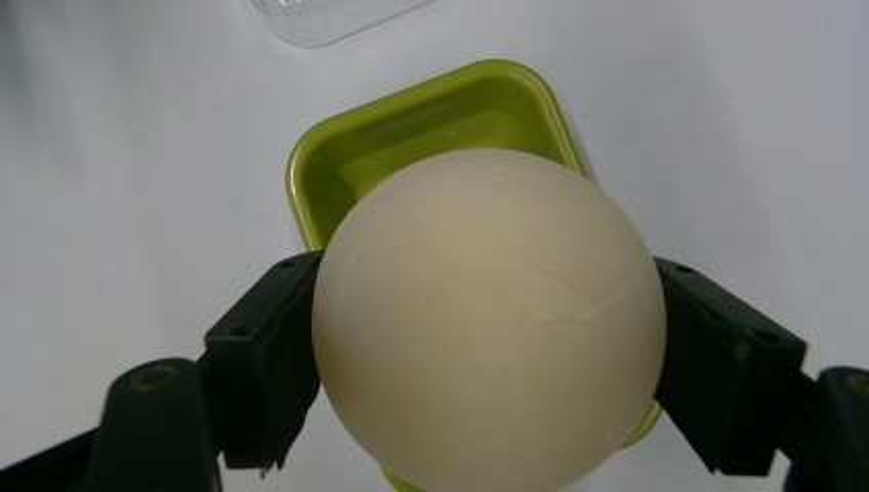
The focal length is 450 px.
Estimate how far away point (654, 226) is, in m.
0.17
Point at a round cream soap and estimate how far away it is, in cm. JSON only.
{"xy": [490, 329], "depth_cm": 7.2}
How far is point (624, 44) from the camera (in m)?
0.18
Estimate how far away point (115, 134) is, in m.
0.19
